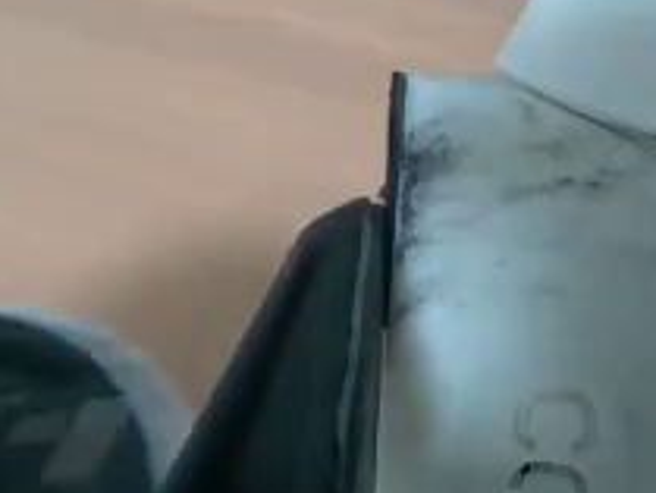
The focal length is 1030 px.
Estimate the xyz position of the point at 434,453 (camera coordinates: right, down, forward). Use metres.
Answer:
(0.012, 0.024, 0.116)

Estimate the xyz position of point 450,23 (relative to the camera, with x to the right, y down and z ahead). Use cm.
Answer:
(7.7, -13.8, 63.2)

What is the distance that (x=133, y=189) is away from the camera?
0.62 meters

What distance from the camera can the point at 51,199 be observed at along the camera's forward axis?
62.4cm

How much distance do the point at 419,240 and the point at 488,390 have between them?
0.02m

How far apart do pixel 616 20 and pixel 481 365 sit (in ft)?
0.14

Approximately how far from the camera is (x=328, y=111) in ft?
2.09

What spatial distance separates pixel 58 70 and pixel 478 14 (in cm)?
27.8

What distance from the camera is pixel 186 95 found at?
0.67 meters

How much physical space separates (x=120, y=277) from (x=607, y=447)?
1.584 ft

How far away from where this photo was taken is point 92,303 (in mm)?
567

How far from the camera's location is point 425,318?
0.385ft

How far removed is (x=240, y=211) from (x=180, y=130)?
3.30 inches

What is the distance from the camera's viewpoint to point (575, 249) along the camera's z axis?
117 millimetres

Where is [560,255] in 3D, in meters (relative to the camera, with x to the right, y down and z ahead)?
(0.027, 0.001, 0.116)

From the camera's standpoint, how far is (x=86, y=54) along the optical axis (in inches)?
27.90

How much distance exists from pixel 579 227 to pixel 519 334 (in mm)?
14

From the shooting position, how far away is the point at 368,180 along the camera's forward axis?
59.2 cm
